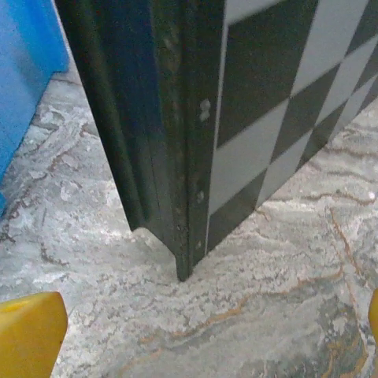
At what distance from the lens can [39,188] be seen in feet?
0.618

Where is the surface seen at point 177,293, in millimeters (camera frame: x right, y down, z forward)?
(-5, 51, 151)

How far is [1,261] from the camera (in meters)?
0.162

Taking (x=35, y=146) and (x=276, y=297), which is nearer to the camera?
(x=276, y=297)

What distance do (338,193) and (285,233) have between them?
0.048m

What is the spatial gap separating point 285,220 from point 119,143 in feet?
0.348

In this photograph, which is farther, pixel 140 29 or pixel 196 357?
pixel 196 357

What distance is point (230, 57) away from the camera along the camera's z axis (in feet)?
0.231

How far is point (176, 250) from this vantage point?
0.418ft

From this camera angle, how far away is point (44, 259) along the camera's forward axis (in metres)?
0.162

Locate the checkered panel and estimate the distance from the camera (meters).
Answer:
(293, 118), 0.128 meters

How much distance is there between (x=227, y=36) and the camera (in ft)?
0.215

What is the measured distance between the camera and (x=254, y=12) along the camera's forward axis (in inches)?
2.63

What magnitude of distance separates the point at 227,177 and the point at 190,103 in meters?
0.050

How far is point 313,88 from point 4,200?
169 mm

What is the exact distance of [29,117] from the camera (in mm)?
218

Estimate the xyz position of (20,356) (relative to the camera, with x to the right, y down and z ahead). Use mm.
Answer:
(-41, 41, 78)
